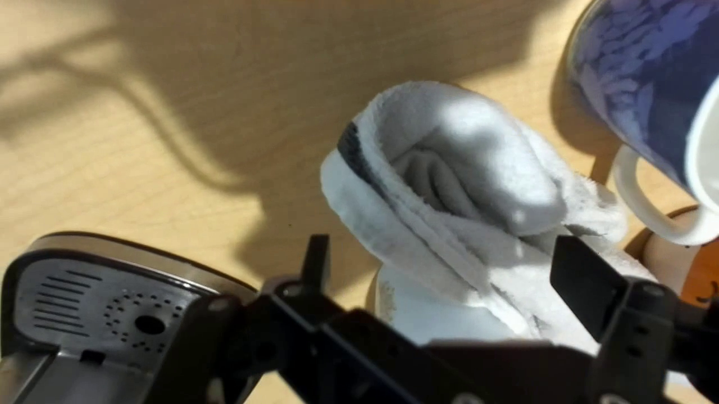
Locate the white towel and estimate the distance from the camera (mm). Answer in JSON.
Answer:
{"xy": [494, 235], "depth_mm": 188}

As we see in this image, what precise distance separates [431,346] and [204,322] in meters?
0.055

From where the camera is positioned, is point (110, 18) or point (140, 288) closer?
point (110, 18)

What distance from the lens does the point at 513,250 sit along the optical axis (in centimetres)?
19.2

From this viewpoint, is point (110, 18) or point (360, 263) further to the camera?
point (360, 263)

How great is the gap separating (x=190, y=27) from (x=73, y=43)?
0.056 meters

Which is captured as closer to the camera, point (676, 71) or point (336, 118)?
point (676, 71)

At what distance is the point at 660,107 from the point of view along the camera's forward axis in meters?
0.134

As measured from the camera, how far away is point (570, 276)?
147 millimetres

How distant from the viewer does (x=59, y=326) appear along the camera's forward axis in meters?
0.268

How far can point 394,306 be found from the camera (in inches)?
9.05

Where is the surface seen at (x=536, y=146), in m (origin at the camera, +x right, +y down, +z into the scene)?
(0.083, -0.027, 0.197)

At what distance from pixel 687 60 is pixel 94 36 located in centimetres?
23.5

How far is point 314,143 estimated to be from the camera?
22.5 cm

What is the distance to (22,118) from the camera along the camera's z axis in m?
0.212

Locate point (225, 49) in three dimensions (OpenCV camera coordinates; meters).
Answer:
(-0.066, -0.074, 0.197)

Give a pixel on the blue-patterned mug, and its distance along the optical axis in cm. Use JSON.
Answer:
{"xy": [635, 73], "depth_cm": 14.7}

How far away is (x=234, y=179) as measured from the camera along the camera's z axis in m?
0.235

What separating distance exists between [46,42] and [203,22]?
0.074 m
